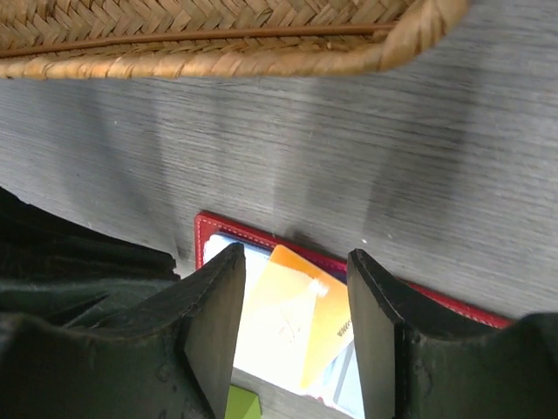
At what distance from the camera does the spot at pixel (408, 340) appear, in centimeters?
Approx. 6.3 centimeters

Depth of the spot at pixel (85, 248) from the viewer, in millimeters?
Approx. 181 millimeters

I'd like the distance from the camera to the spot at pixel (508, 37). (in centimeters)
Approx. 10.7 centimeters

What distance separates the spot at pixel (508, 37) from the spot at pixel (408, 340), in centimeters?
Approx. 9.8 centimeters

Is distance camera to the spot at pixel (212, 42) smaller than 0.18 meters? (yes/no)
Yes

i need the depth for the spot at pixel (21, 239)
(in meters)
Approx. 0.164 meters

